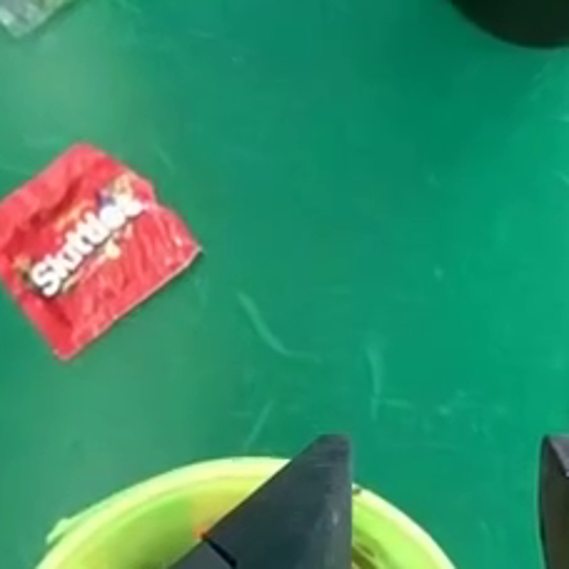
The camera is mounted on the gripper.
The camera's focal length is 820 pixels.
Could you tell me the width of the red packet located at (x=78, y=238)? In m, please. My estimate is 0.077 meters.
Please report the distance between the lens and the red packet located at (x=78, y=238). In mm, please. Roughly 358 millimeters from the viewpoint.
